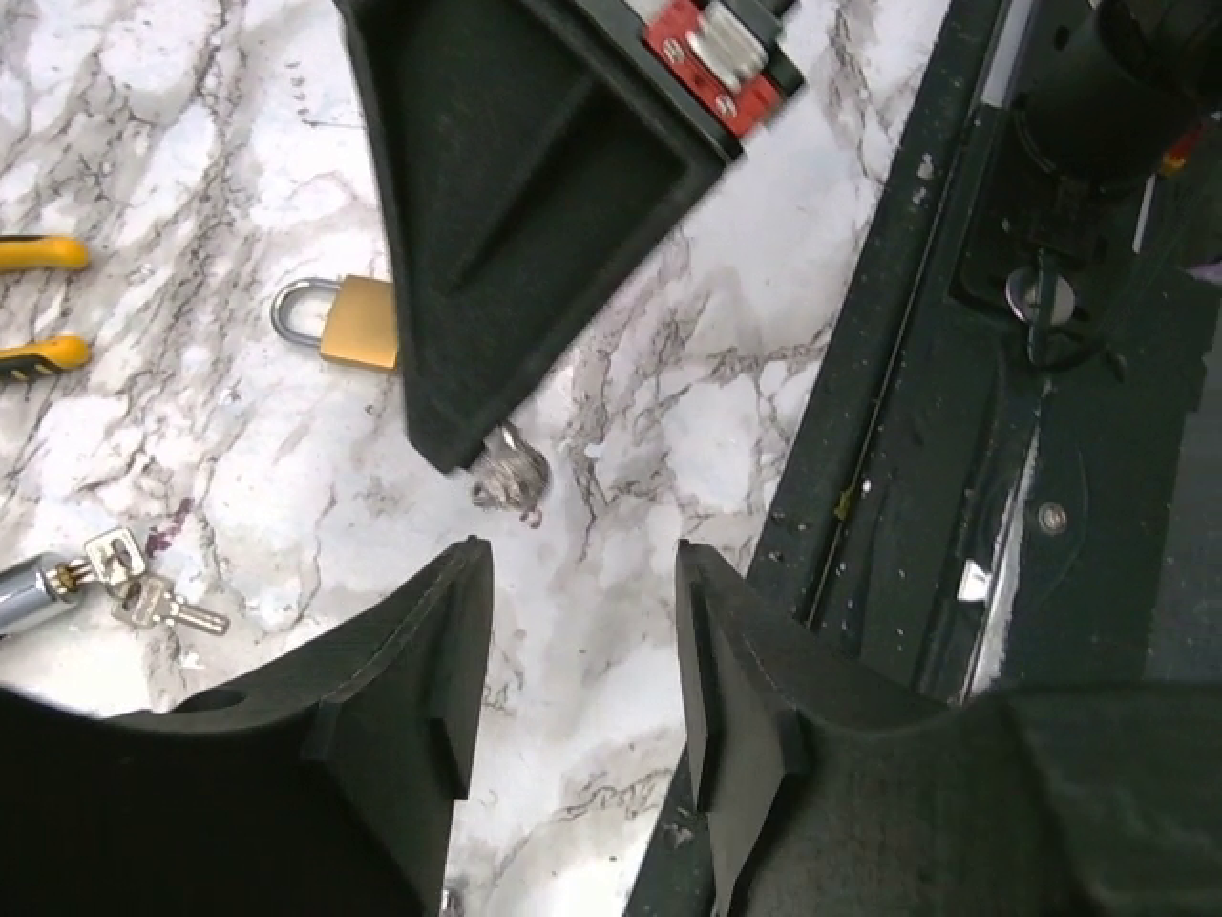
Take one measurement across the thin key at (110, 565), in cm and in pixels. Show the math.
Physical size ≈ 2.1 cm
Opposite edges: (86, 541), (128, 583)
Apparent size = sqrt((128 - 86)^2 + (583 - 541)^2) = 59 px
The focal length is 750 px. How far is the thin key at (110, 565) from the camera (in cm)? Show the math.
Depth = focal length * physical size / apparent size = 750 * 2.1 / 59 = 26.7 cm
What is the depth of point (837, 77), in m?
0.36
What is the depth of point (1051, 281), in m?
0.32
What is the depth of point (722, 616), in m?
0.10
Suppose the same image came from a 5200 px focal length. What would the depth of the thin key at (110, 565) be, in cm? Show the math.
Depth = focal length * physical size / apparent size = 5200 * 2.1 / 59 = 185.1 cm
